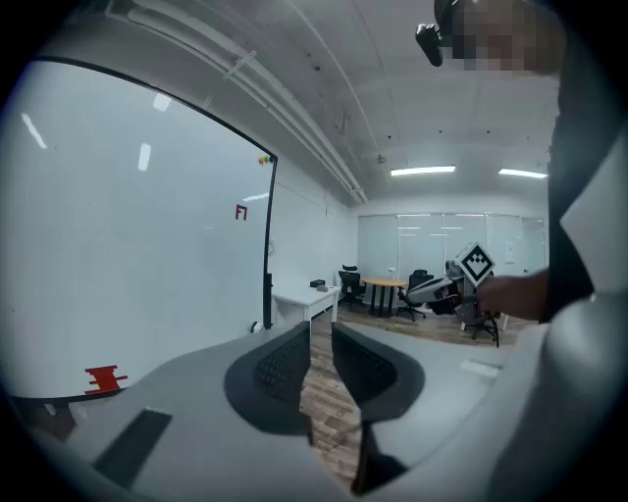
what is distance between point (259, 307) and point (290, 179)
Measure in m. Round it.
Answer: 2.0
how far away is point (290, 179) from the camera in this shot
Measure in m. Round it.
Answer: 2.1
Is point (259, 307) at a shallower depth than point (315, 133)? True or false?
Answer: True.
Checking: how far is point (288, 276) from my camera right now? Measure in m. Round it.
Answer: 2.2
